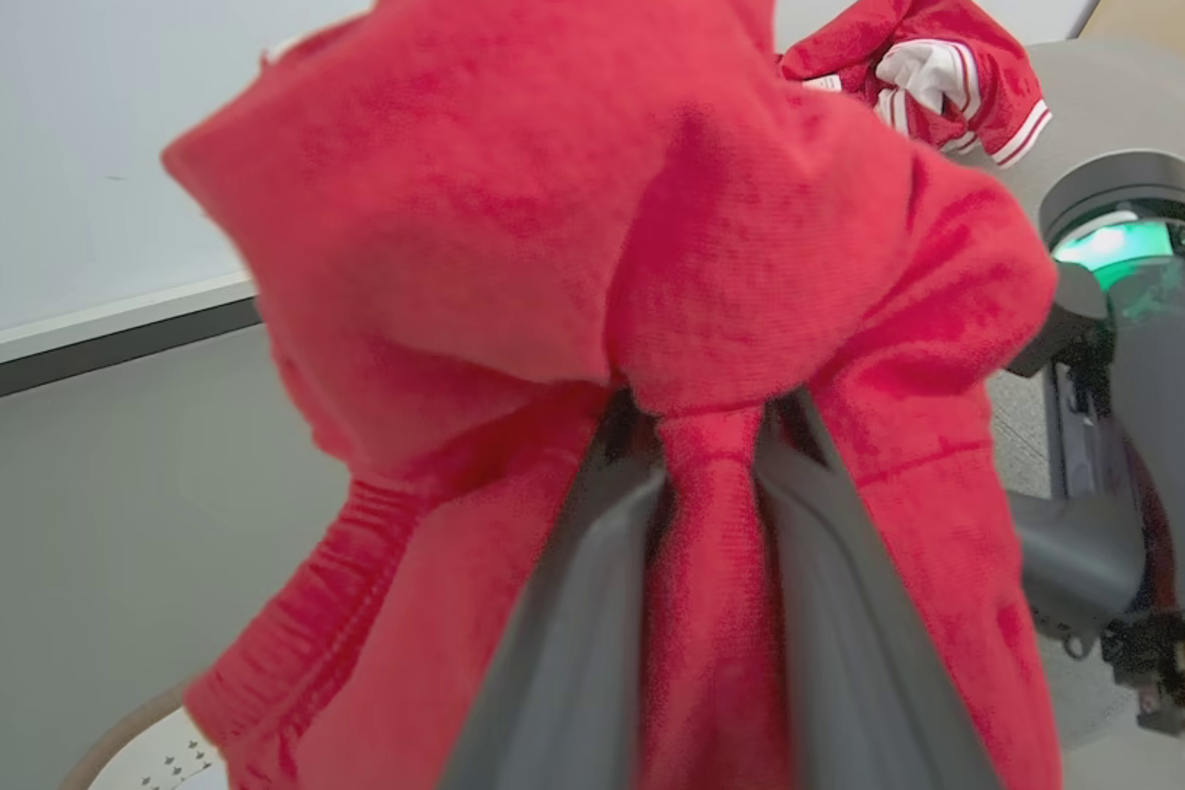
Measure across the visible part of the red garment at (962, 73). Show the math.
Physical size ≈ 19.0 cm
Endpoints: (837, 15), (1049, 114)
Apparent size = √((1049 − 837)² + (114 − 15)²) = 234 px
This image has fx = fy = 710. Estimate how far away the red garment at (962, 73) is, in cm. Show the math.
Distance from the camera = focal length × physical size ÷ apparent size = 710 × 19.0 ÷ 234 = 57.6 cm
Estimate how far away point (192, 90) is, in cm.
55.6
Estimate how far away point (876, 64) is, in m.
0.61
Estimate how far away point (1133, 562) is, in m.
0.12
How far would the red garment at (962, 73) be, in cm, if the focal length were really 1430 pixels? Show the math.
Distance from the camera = focal length × physical size ÷ apparent size = 1430 × 19.0 ÷ 234 = 116.1 cm
